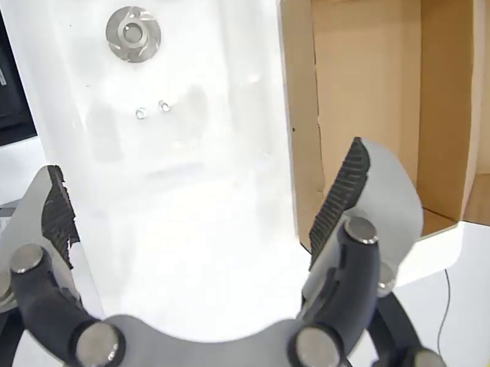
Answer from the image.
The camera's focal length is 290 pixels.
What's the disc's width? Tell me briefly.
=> The width across the disc works out to 2.2 inches.
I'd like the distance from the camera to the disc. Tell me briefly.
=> From where the picture was taken, the disc is about 11.5 inches away.
